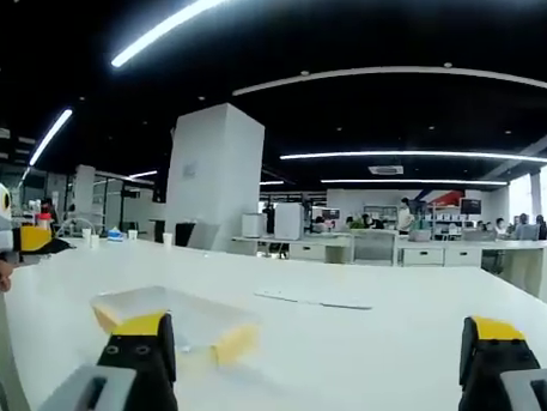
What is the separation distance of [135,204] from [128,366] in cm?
683.9

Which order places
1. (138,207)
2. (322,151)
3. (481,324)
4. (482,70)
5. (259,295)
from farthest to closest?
(138,207) > (322,151) > (482,70) > (259,295) > (481,324)

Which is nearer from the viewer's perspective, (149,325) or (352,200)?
(149,325)

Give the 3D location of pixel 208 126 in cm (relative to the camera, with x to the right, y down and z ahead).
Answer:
(-94.4, -110.9, 341.1)

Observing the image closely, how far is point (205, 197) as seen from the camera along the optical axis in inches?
128.21

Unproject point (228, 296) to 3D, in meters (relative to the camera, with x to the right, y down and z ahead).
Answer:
(-0.118, 0.222, 0.594)

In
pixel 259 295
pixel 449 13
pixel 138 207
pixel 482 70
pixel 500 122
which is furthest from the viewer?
pixel 138 207

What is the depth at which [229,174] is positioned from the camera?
3356 mm

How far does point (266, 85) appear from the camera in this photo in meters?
3.008

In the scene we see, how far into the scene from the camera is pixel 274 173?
561.6cm

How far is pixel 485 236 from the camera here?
104.64 inches

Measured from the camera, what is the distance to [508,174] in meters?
3.913

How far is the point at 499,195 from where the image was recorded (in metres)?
4.153

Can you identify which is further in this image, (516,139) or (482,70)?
(516,139)

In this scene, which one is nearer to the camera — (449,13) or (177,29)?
(449,13)

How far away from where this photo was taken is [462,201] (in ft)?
13.084

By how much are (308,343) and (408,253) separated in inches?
84.02

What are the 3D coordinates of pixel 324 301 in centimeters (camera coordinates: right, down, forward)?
(11.6, 22.7, 56.1)

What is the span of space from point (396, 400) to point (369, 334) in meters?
0.184

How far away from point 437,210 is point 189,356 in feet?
18.801

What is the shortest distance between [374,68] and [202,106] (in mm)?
2477

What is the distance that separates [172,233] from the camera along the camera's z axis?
345.6cm

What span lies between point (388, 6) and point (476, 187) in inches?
195.48
